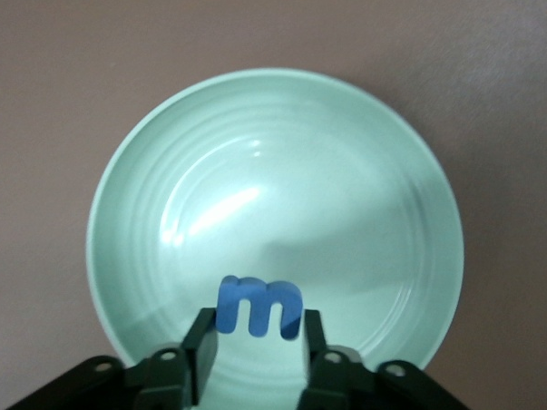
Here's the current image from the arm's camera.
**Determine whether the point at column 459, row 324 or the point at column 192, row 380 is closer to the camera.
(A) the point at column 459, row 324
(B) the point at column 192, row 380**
B

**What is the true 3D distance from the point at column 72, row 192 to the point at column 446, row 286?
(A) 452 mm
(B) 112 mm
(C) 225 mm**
C

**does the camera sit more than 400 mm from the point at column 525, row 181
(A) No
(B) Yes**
A

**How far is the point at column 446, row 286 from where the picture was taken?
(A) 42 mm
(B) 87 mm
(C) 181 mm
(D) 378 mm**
C

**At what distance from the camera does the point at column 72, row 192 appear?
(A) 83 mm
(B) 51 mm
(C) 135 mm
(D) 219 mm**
D

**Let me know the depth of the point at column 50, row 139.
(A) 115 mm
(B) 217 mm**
B

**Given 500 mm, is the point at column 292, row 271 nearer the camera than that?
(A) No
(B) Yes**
B

